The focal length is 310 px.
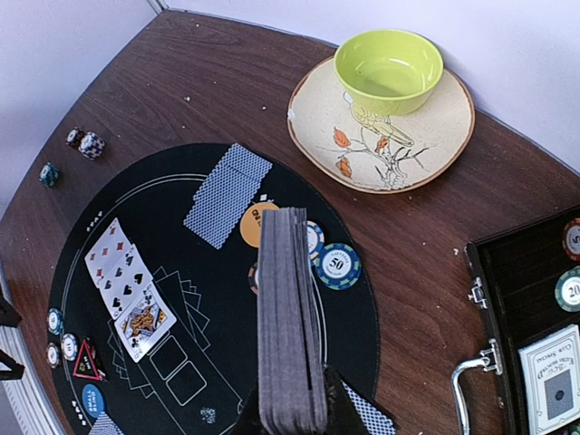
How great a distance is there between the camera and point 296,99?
33.5 centimetres

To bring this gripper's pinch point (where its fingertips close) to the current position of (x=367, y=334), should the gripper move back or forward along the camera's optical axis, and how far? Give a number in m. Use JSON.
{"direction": "forward", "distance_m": 0.162}

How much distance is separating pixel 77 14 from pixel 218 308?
0.70 metres

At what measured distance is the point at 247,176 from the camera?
34.2 centimetres

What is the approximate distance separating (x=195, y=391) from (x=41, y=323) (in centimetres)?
33.3

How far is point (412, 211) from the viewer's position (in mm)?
284

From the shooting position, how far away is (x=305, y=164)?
0.33 metres

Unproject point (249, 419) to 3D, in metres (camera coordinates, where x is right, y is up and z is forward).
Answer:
(-0.010, -0.048, 0.061)

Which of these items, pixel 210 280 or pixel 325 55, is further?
pixel 325 55

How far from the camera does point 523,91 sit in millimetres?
240

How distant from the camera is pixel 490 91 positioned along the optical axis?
0.903ft

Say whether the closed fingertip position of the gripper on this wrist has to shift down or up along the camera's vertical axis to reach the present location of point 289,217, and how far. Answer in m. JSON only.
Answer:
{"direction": "up", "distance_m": 0.054}

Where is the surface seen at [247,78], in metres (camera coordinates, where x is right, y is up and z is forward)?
(-0.066, 0.195, 0.406)

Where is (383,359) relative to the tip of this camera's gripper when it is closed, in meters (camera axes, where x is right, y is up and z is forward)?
(0.078, -0.074, 0.153)

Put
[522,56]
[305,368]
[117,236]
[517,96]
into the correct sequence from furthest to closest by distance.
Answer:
[117,236] → [517,96] → [522,56] → [305,368]

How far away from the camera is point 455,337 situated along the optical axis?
234mm

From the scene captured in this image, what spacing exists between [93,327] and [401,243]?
396 mm

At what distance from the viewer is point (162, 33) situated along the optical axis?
21.21 inches

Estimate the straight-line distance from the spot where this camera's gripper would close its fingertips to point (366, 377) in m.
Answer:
0.18

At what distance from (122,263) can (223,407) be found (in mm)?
218

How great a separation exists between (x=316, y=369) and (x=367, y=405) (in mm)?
219

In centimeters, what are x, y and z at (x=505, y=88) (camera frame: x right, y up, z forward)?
(22.4, 13.5, 25.6)

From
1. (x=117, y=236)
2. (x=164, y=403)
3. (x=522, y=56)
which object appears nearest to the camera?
(x=522, y=56)

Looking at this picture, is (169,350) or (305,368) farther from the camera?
(169,350)

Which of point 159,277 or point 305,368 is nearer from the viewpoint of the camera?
point 305,368

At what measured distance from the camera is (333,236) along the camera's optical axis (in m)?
0.29

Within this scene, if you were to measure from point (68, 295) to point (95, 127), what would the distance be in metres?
0.32
